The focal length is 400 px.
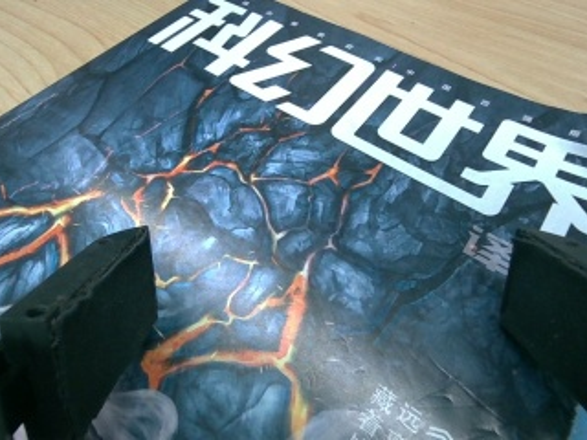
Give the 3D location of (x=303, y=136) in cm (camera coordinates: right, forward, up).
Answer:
(0.3, 13.0, 2.7)

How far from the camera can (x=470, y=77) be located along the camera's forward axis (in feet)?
0.61

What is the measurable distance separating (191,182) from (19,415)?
0.08 m

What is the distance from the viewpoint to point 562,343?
69mm

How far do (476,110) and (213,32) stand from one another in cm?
10.5

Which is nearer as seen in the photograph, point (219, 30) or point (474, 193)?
point (474, 193)

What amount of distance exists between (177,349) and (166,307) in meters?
0.01

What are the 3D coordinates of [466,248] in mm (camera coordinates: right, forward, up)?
(47, 107, -8)

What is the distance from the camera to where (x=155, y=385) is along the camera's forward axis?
0.09m

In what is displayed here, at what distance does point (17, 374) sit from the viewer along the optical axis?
2.13 inches

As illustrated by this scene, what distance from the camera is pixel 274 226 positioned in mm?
112

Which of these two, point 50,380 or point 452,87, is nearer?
point 50,380

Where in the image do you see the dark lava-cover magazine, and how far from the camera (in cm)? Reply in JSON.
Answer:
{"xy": [290, 239], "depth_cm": 10.9}

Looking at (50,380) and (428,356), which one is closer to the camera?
(50,380)

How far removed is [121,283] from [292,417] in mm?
46

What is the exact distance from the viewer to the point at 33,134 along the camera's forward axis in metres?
0.13

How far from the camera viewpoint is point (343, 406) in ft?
0.29

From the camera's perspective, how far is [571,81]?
0.18 m
